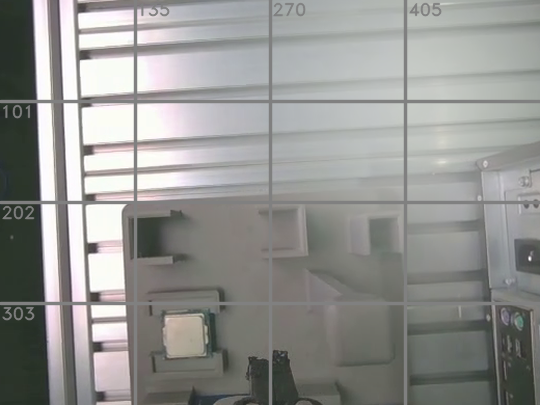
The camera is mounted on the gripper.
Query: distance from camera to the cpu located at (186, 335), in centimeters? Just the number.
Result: 30.3
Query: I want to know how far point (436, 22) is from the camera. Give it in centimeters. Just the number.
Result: 34.6
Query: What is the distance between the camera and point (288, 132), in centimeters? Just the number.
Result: 33.6
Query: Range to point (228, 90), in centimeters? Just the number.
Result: 33.7
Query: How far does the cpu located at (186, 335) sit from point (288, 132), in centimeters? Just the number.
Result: 17.8
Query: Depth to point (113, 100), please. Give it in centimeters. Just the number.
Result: 33.4
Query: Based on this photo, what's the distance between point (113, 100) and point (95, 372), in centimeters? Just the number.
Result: 22.3
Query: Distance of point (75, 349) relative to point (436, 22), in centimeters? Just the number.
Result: 39.8
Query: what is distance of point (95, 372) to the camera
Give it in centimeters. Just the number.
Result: 31.8
